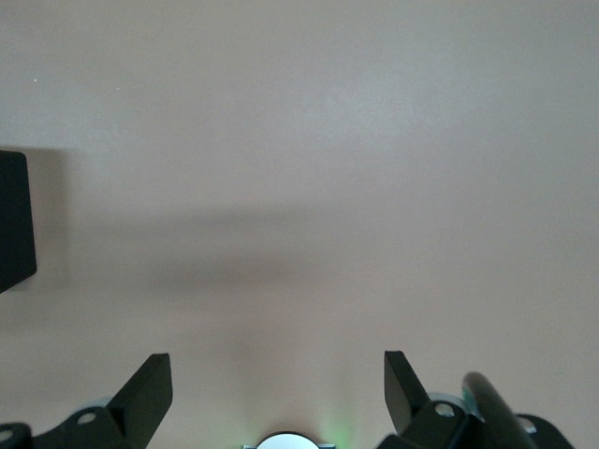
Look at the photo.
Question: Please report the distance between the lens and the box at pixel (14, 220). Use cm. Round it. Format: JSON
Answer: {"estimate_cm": 61}

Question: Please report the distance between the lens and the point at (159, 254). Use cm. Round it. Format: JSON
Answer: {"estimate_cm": 66}

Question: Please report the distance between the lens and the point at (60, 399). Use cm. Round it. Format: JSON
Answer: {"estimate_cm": 73}

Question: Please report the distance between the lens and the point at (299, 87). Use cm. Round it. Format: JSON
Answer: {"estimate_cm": 59}

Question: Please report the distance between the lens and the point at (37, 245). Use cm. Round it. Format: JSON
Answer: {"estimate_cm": 67}

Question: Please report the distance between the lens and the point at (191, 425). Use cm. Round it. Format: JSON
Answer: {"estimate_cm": 73}

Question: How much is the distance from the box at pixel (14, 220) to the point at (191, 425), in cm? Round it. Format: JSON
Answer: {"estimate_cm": 51}

